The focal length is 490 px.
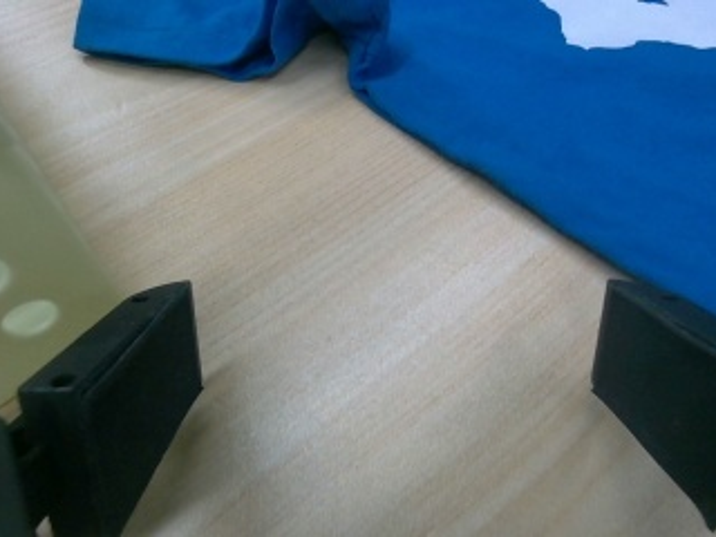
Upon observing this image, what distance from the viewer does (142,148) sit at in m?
0.15

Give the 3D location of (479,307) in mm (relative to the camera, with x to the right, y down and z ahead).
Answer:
(29, 9, 116)

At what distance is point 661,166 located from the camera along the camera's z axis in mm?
135

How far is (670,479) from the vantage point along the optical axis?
95 millimetres

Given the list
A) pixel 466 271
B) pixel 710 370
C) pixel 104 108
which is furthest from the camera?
pixel 104 108

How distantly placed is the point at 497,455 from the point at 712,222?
0.09 m

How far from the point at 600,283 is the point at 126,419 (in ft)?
0.35

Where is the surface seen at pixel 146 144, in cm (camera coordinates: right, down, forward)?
(-6.5, -3.8, 14.9)

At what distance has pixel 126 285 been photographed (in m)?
0.12

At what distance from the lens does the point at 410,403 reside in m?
0.10

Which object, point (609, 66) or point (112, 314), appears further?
point (609, 66)

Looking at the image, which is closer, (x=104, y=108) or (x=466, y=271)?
(x=466, y=271)

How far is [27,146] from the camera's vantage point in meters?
0.15

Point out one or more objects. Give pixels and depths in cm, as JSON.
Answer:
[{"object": "shirt", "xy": [665, 144], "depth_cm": 14.0}]

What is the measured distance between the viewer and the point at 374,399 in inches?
4.15

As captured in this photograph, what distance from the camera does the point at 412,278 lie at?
0.12 m

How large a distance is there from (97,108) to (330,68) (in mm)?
78

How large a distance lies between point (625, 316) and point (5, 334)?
111mm
